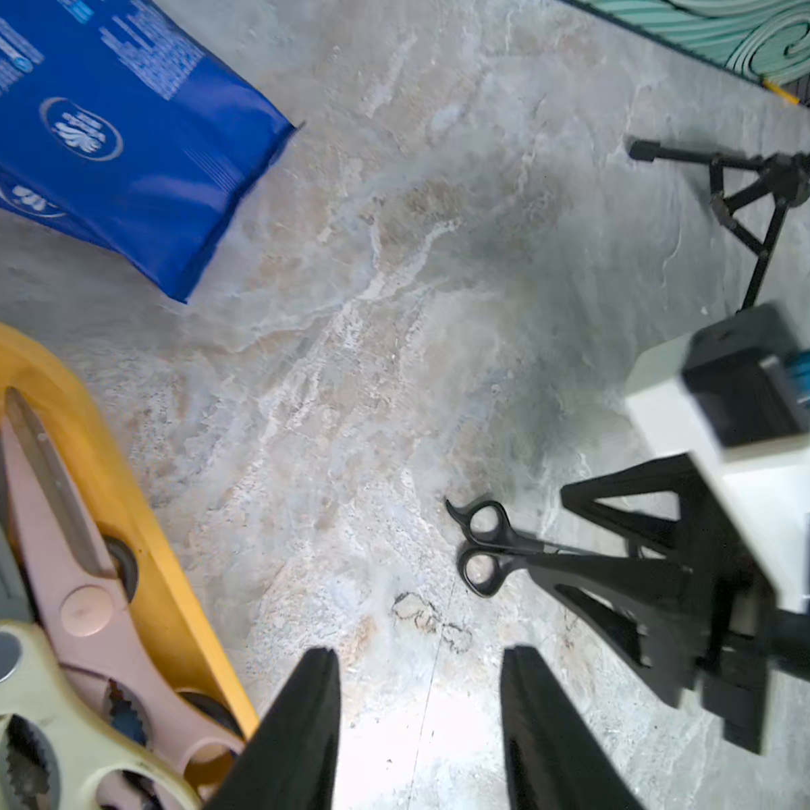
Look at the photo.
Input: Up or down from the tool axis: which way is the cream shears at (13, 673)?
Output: down
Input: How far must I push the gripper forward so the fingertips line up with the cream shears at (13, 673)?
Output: about 3.8 centimetres
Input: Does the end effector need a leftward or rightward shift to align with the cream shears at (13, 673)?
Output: left
